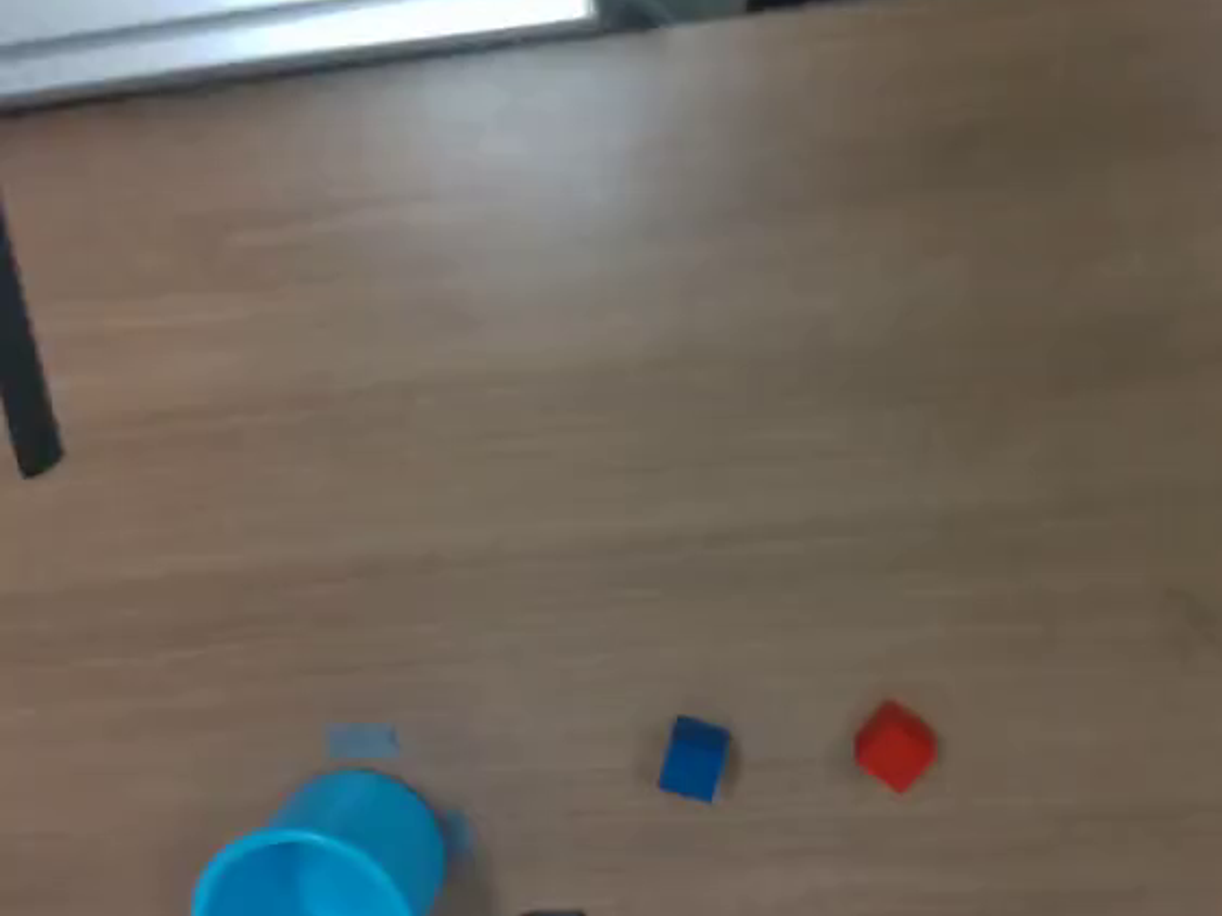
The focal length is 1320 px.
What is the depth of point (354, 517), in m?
0.597
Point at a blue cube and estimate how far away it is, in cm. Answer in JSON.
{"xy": [697, 752], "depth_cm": 58.3}
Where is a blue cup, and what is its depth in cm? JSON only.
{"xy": [311, 908], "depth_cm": 64.2}
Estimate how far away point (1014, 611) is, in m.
0.576
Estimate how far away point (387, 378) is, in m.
0.578
